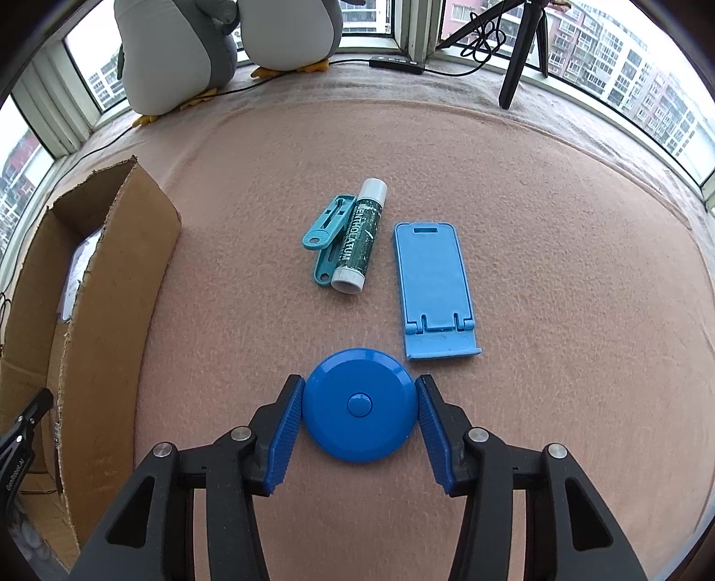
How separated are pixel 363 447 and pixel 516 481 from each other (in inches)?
2.46

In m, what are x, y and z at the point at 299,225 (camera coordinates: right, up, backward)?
(-0.035, 0.050, -0.157)

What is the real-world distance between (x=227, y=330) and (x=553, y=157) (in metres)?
0.304

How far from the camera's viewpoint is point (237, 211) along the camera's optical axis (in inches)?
6.43

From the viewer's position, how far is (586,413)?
0.373 feet

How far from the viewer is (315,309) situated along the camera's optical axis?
139 mm

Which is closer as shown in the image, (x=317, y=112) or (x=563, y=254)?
(x=563, y=254)

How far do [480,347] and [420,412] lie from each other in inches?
1.94

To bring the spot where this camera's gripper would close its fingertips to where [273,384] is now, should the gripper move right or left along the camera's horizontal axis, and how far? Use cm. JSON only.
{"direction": "left", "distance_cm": 4.2}

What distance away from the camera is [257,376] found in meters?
0.128

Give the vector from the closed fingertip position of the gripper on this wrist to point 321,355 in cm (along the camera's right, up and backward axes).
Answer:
(-1.9, 1.5, -0.2)

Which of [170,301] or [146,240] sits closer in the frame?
[146,240]

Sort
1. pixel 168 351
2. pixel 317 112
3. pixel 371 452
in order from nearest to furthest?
pixel 371 452 < pixel 168 351 < pixel 317 112

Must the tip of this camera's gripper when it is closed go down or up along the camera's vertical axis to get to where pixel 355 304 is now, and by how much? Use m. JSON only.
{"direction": "up", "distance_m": 0.039}

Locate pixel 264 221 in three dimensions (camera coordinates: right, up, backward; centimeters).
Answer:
(-5.9, 5.5, -15.9)

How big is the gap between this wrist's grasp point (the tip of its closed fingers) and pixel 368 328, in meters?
0.029

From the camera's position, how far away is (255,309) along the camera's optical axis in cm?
14.0

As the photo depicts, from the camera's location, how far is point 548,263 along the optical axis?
0.146 m

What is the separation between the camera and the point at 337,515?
105 mm

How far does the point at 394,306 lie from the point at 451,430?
0.242 ft

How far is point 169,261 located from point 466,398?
0.197 m

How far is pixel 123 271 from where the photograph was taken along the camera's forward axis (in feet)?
0.344

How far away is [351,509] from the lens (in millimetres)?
106

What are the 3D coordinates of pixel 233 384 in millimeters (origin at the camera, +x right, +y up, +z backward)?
(-64, -38, -127)

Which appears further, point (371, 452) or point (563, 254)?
point (563, 254)

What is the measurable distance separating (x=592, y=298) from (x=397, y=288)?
0.138 meters

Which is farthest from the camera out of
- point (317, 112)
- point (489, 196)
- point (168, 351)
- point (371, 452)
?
point (317, 112)
